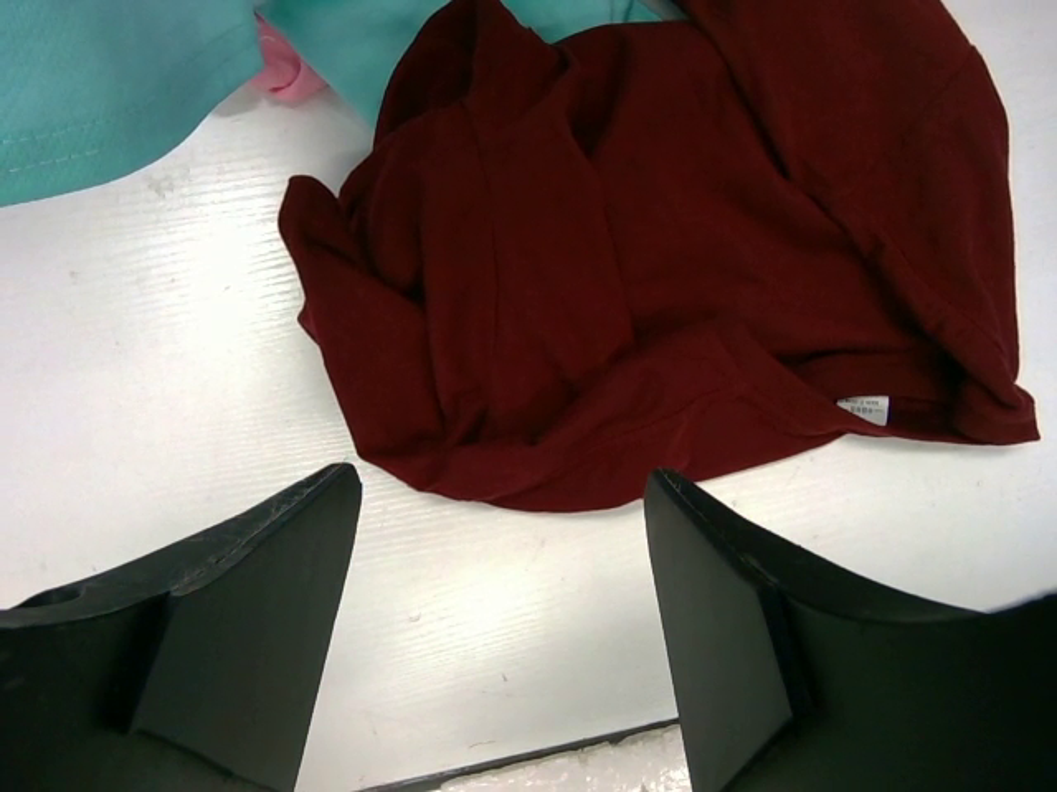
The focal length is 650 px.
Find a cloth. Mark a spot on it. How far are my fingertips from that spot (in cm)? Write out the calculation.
Where the fingertips would meet: at (498, 479), depth ≈ 14.9 cm
Cloth: at (621, 251), depth ≈ 29.4 cm
Forward = object depth − fingertip depth = 29.4 − 14.9 = 14.5 cm
Right of the fingertips ≈ 5.1 cm
Down from the fingertips ≈ -8.7 cm
Distance = √(forward² + right² + down²) = √(14.5² + 5.1² + (-8.7)²) = 17.7 cm
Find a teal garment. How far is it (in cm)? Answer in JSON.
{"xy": [111, 81], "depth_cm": 15.6}
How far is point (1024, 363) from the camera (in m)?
0.356
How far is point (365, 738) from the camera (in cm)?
33.5
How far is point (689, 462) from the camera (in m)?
0.322
